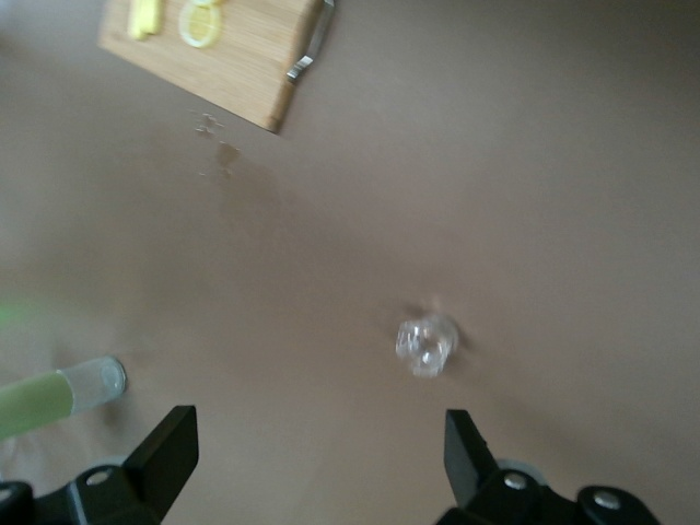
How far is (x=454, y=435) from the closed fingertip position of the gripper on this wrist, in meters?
0.05

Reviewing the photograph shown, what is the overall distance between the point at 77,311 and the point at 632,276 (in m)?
0.80

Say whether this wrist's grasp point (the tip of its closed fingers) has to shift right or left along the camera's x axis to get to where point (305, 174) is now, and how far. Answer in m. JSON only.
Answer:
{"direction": "left", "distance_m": 0.044}

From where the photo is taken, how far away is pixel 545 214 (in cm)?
38.3

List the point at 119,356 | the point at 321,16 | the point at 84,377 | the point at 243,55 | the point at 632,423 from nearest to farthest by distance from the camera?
the point at 632,423, the point at 321,16, the point at 243,55, the point at 84,377, the point at 119,356

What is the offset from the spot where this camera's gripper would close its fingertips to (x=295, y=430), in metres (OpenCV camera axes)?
(-0.061, 0.150, 0.370)

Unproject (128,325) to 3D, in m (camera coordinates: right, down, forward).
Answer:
(-0.353, 0.096, 0.663)

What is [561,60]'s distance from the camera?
0.37 meters

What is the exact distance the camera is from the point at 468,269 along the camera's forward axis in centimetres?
41.9

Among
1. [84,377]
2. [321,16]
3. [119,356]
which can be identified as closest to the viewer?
[321,16]

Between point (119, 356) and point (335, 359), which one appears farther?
point (119, 356)

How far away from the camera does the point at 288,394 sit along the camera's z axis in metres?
0.53

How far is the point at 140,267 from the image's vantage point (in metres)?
0.64

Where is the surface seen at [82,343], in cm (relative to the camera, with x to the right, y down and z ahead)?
(-46.6, 13.7, 72.3)

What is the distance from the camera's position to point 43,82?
0.70 meters

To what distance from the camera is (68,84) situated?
67.6cm

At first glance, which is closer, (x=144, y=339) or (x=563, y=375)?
(x=563, y=375)

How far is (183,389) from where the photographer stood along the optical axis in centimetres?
62.1

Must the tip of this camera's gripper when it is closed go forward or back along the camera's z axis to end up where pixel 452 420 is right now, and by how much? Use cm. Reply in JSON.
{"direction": "back", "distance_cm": 2.3}

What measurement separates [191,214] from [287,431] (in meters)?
0.32

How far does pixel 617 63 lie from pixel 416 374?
0.34m

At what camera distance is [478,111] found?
401mm

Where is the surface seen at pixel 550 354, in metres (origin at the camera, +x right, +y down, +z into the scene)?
(0.185, 0.085, 0.393)

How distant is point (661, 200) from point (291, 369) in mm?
419

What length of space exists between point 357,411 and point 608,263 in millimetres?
305

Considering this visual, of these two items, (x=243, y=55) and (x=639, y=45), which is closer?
(x=639, y=45)

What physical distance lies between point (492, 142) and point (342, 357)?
0.923 feet
